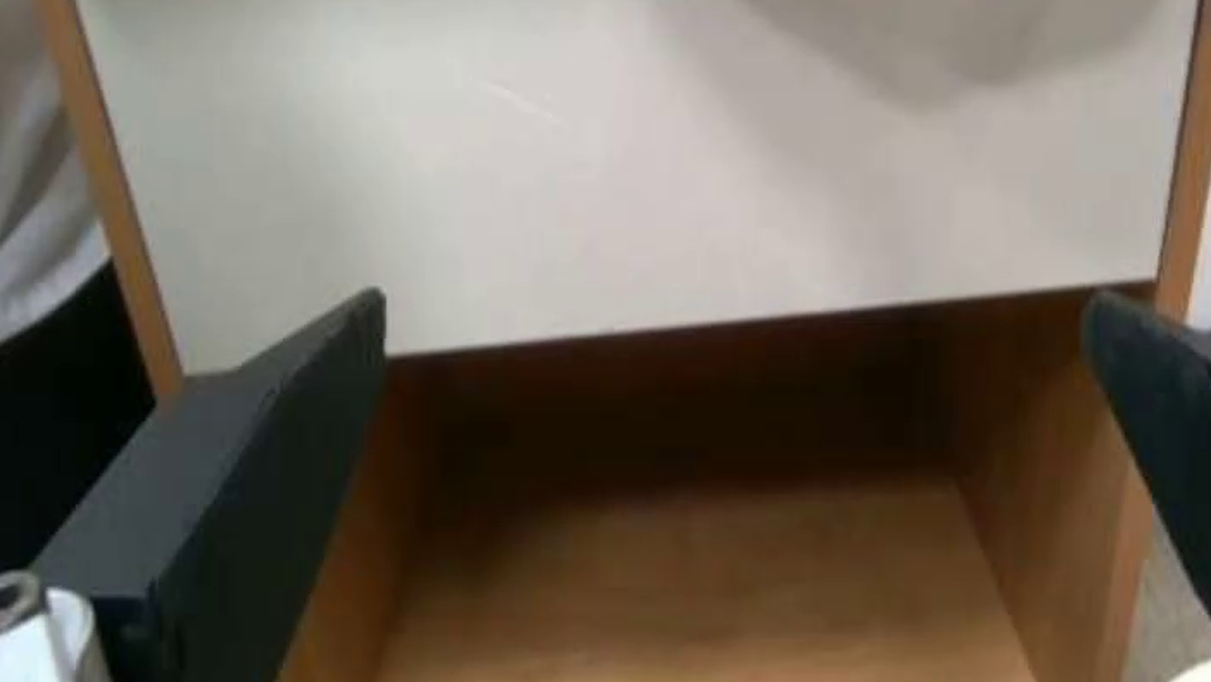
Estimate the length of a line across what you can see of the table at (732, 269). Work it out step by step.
Actual span ≈ 38.1 cm
Edge pixels: (125, 287), (1194, 257)
Span in the image = √((1194 - 125)² + (287 - 257)²) = 1069 px
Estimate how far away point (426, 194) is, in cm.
28.7
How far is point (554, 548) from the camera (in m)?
0.556
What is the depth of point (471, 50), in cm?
27.0
